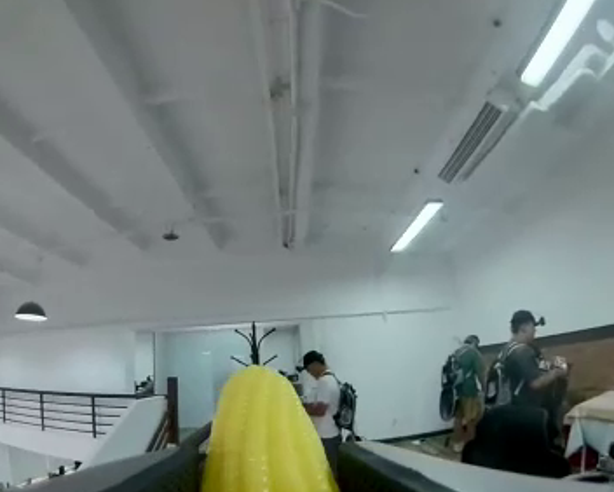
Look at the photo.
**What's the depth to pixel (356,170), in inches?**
About 124.6 in

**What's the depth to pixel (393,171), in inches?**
About 125.4 in

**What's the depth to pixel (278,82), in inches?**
About 80.3 in

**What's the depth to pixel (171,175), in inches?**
About 106.0 in

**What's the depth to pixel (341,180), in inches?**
About 130.7 in

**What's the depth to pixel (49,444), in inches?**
About 101.2 in

